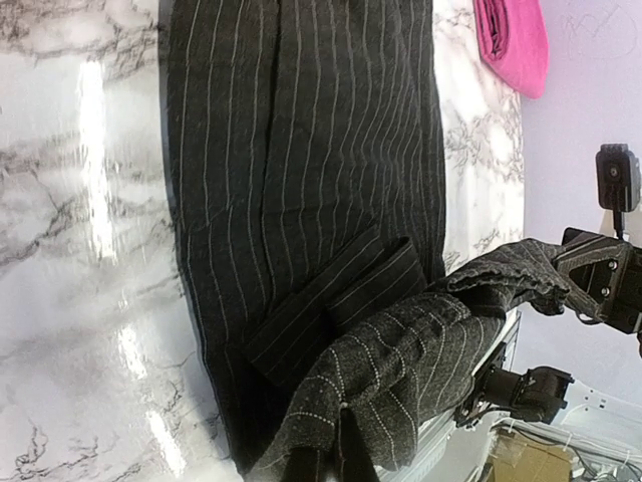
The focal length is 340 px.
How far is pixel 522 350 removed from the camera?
0.656m

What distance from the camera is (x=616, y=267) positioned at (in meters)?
0.192

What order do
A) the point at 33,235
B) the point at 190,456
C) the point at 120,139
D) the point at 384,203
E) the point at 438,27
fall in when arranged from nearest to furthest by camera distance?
the point at 33,235
the point at 120,139
the point at 190,456
the point at 384,203
the point at 438,27

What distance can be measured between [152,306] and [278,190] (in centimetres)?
8.3

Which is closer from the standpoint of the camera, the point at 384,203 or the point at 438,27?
the point at 384,203

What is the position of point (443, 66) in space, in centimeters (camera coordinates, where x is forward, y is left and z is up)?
(29.6, -11.8, 18.3)

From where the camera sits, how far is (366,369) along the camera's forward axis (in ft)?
0.329

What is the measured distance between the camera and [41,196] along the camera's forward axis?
0.333 feet

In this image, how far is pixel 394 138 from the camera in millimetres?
229

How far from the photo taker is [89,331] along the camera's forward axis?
0.121 m

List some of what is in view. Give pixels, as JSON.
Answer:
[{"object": "lifted fabric", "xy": [401, 363]}]

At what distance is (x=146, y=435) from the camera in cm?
14.2

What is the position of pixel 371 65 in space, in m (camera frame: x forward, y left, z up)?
(0.200, -0.029, 0.120)

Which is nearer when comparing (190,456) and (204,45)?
(204,45)

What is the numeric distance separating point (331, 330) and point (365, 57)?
0.174m

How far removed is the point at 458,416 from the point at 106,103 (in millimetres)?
544

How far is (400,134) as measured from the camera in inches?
9.15

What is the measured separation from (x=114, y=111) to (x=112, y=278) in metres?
0.072
